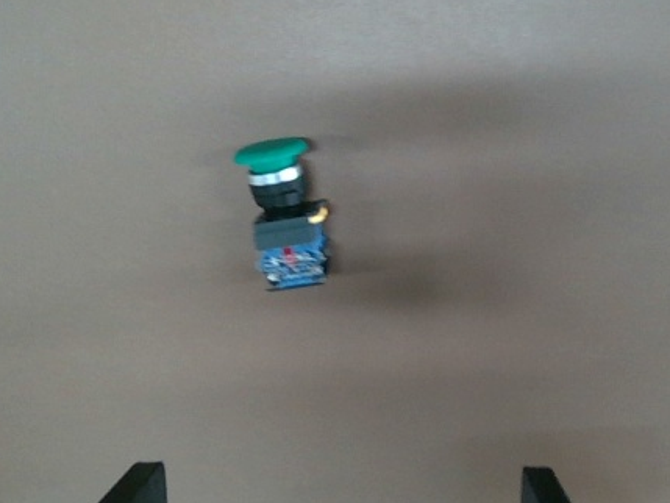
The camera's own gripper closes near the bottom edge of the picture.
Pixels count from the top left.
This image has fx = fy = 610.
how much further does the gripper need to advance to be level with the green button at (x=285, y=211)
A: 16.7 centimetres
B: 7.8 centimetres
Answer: A
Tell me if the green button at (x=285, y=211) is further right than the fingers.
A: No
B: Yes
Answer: A
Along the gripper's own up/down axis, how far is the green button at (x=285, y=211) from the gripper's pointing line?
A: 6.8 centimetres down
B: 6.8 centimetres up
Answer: B
